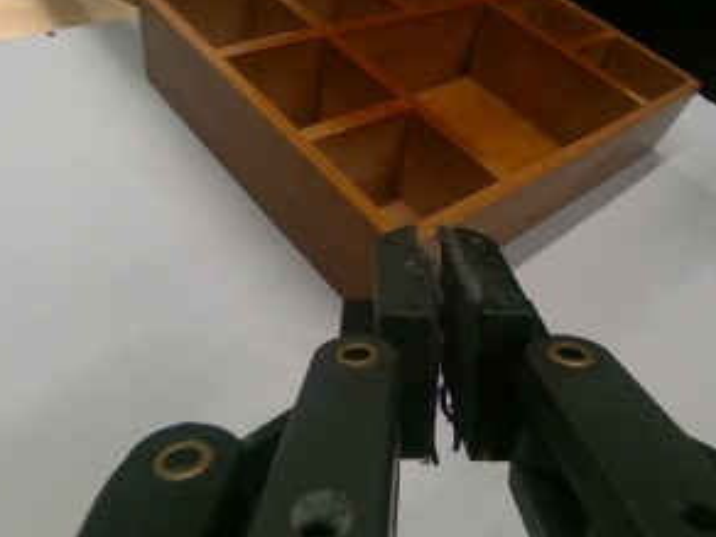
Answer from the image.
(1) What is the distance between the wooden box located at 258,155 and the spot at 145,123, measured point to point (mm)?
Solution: 85
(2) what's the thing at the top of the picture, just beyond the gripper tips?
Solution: a wooden organizer with compartments
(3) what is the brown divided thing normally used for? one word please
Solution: storage
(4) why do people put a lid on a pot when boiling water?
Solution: it traps heat so the water boils faster.
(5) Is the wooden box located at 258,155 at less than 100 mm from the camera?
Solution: No.
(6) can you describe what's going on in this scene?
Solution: a black two-fingered gripper is pointing toward the corner of a brown wooden tray split into several compartments. the tray sits on a plain white surface, and the compartments that can be seen look empty. there's a bit of light wood in the top left and a dark area in the top right.
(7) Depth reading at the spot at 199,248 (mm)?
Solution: 232
